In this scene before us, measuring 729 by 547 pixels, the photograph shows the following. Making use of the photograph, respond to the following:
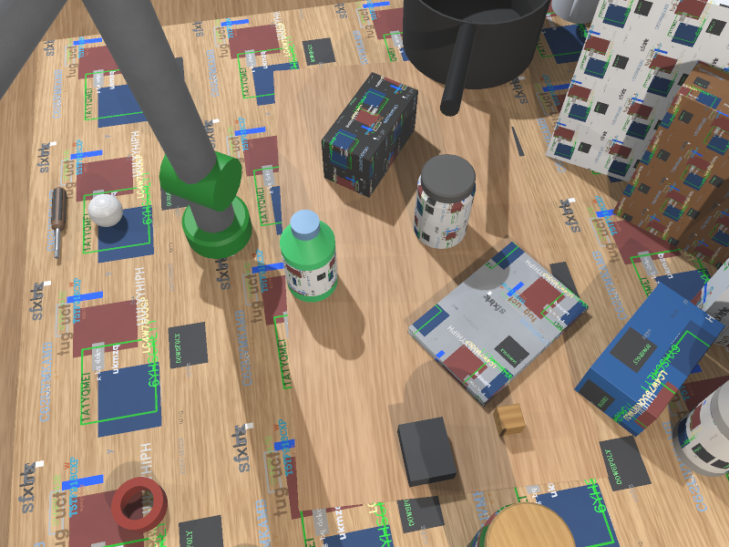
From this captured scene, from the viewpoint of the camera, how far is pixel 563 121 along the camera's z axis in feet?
2.801

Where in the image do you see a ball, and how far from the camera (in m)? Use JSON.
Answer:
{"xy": [105, 210], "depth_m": 0.828}

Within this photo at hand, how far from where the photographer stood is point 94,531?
0.682 metres

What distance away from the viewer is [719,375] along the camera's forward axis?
2.503 ft

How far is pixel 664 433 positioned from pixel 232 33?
788 mm

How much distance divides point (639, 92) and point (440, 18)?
26.6 cm

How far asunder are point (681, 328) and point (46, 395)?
67.4cm

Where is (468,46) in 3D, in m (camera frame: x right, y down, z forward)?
(0.126, -0.273, 0.842)

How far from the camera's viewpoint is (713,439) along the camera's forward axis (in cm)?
65.1

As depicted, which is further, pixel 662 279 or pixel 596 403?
pixel 662 279

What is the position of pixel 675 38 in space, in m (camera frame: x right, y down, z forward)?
(0.314, -0.237, 0.704)

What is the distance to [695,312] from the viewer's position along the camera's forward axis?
73.0 cm

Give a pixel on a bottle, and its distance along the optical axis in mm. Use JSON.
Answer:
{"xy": [309, 257], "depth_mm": 729}

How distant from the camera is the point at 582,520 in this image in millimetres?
687

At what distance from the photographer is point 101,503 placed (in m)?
0.695

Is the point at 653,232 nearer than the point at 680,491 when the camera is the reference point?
No

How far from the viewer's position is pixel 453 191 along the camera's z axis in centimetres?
75.2

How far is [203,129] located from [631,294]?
514 millimetres
